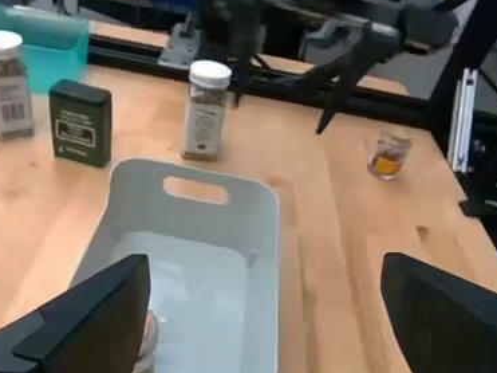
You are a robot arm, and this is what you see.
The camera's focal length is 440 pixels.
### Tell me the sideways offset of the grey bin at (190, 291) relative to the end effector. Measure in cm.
3.6 cm left.

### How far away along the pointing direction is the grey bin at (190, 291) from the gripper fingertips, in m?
~0.226 m.

